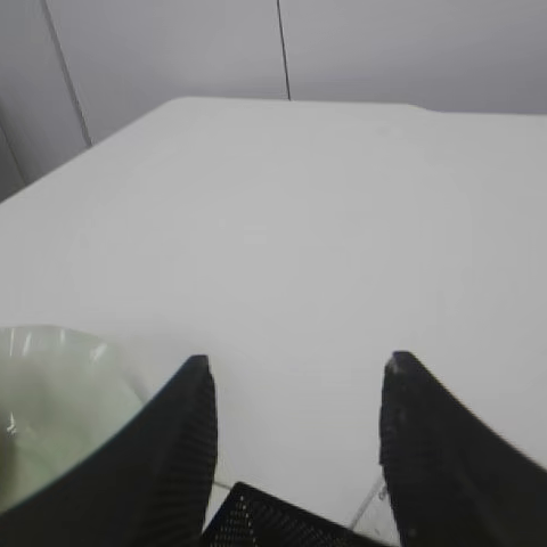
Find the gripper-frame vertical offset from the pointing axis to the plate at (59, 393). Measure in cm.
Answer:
down 17.6cm
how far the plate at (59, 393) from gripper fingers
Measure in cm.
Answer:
32.2cm
